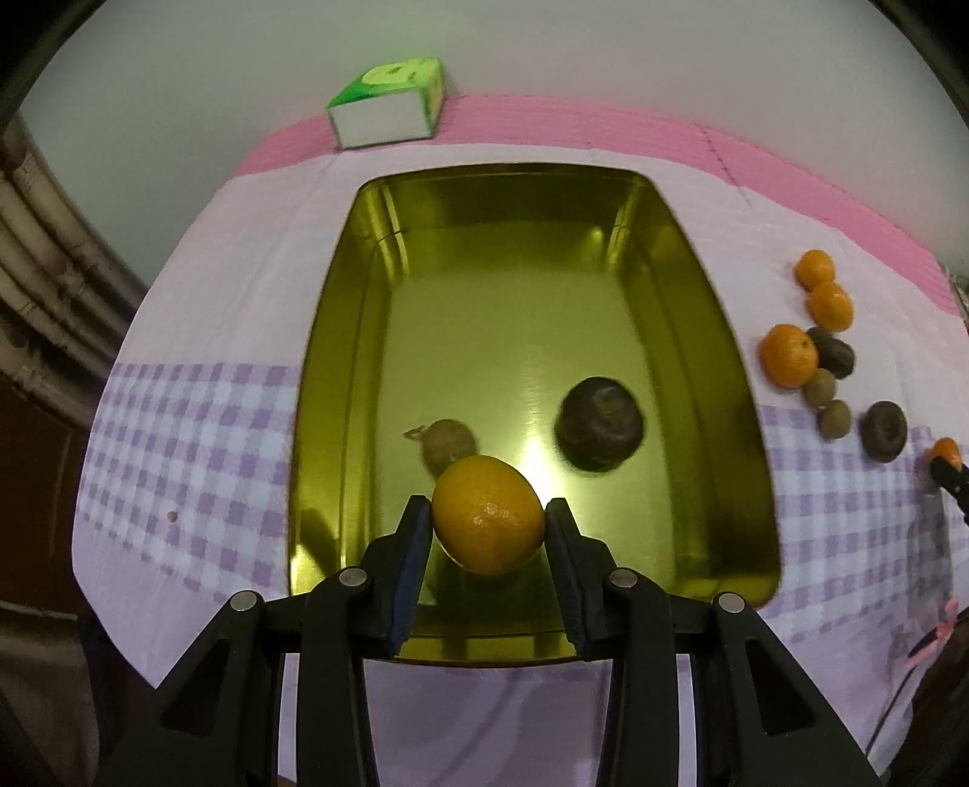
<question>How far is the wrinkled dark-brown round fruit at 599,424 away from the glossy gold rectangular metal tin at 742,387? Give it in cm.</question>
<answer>6.3 centimetres</answer>
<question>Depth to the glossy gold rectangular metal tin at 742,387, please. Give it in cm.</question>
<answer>12.4 centimetres</answer>
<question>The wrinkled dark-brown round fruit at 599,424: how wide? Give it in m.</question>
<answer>0.042 metres</answer>
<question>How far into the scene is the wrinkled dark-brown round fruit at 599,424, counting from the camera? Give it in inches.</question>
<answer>5.7 inches</answer>
